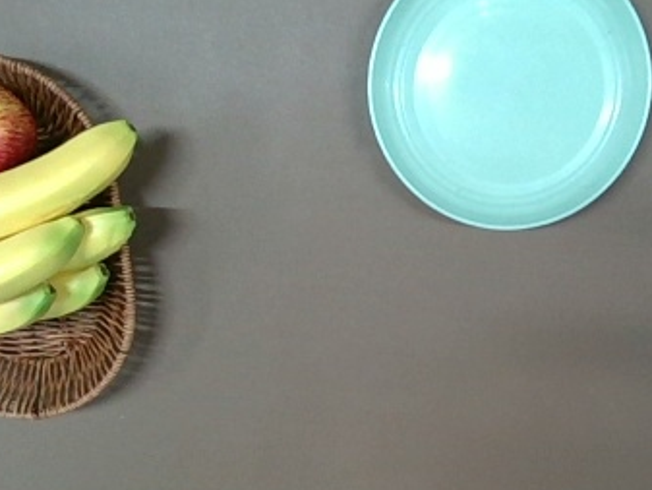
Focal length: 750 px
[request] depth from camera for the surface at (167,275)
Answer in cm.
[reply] 62.3
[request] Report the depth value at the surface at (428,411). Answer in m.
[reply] 0.601
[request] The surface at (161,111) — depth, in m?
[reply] 0.599
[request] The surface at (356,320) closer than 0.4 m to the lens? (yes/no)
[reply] no
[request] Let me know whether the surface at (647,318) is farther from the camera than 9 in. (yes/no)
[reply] yes
